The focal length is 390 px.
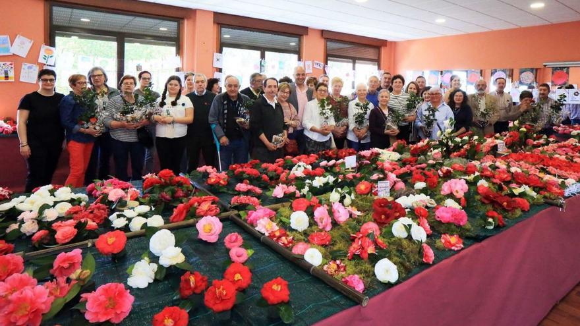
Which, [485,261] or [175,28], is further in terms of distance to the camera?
[175,28]

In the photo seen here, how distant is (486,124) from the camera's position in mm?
4770

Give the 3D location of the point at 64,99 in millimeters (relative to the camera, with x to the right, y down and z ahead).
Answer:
(-1948, -553, 3412)

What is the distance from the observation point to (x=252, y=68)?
7.64 meters

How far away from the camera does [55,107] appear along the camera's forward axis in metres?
3.40

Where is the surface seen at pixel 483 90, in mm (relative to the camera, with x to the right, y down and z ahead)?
(2468, -925, 5031)

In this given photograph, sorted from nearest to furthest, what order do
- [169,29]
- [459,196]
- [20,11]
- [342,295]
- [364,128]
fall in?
[342,295] < [459,196] < [364,128] < [20,11] < [169,29]

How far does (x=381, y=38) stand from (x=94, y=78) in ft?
23.9

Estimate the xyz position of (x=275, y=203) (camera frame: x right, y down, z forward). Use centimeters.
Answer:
(-7, 20, 197)

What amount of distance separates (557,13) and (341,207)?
6703 mm

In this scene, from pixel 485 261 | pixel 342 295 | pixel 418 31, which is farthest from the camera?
pixel 418 31

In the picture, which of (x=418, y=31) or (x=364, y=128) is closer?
(x=364, y=128)

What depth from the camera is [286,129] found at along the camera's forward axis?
3758 mm

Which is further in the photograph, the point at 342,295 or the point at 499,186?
the point at 499,186

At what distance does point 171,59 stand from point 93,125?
3498 millimetres

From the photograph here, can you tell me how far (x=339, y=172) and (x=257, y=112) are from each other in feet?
4.45

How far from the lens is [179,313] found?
35.7 inches

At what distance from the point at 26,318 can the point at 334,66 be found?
862 centimetres

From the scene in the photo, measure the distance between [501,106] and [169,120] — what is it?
4.34 meters

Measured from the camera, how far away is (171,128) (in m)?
3.64

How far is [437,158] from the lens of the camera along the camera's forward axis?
286cm

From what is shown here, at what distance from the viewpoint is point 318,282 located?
119 centimetres

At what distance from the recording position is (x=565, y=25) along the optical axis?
6898 millimetres
